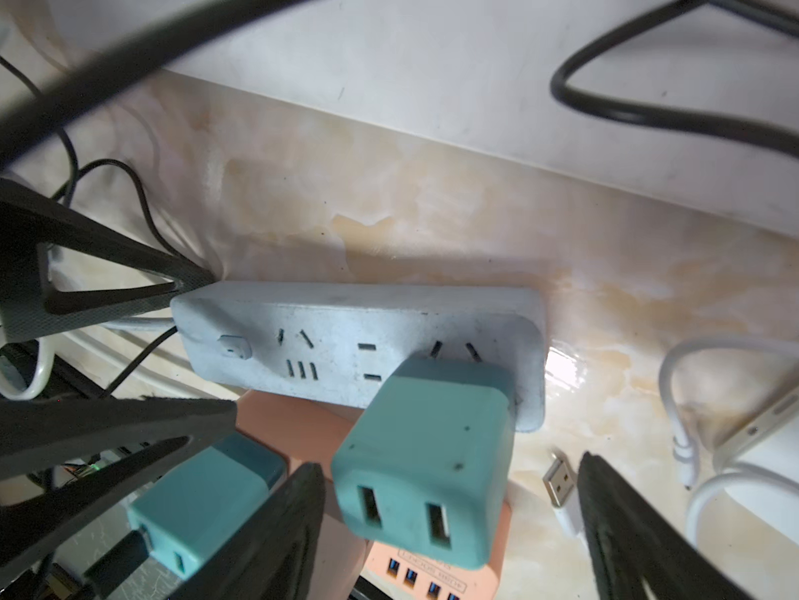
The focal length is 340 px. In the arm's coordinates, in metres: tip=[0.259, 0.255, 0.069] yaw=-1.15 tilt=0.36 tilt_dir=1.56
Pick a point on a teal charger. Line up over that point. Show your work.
Teal charger: pixel (421, 441)
Going straight down, the gripper lands at: (452, 482)
Gap right in the picture ≈ -0.005 m
Gap up in the picture ≈ 0.018 m
Picture right, in the arm's axes = (cos(yaw), sin(yaw)) = (cos(-1.15), sin(-1.15)) = (0.408, -0.913)
Picture up, in the arm's axes = (-sin(yaw), cos(yaw)) = (0.913, 0.408)
Move = gap right × picture right + gap up × picture up = -0.005 × (0.408, -0.913) + 0.018 × (0.913, 0.408) = (0.014, 0.012) m
Target = tip + move = (0.259, 0.255) + (0.014, 0.012) = (0.273, 0.267) m
Length of the move = √(0.014² + 0.012²) = 0.018 m
Lined up already (within 0.02 m)? 0.018 < 0.02, so yes
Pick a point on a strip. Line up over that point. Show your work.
Strip: pixel (344, 322)
Going straight down, the gripper lands at: (452, 482)
Gap right in the picture ≈ -0.054 m
Gap up in the picture ≈ 0.027 m
Picture right, in the arm's axes = (cos(yaw), sin(yaw)) = (cos(-1.15), sin(-1.15)) = (0.408, -0.913)
Picture up, in the arm's axes = (-sin(yaw), cos(yaw)) = (0.913, 0.408)
Move = gap right × picture right + gap up × picture up = -0.054 × (0.408, -0.913) + 0.027 × (0.913, 0.408) = (0.003, 0.060) m
Target = tip + move = (0.259, 0.255) + (0.003, 0.060) = (0.262, 0.315) m
Length of the move = √(0.003² + 0.060²) = 0.060 m
Lined up already (within 0.02 m)? 0.060 ≥ 0.02, so no
